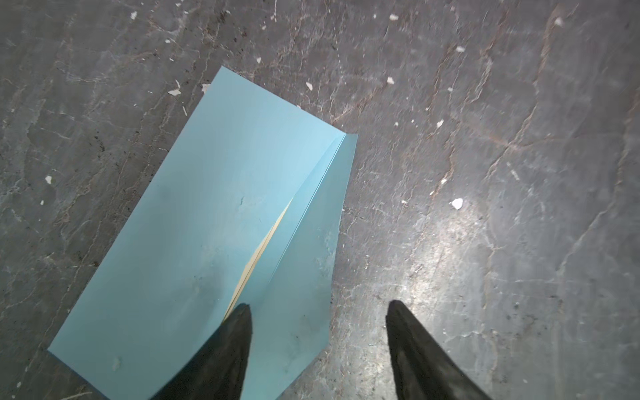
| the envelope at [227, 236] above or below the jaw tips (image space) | above |
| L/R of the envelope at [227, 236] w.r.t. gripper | left |
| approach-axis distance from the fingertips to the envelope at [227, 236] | 6.6 cm |
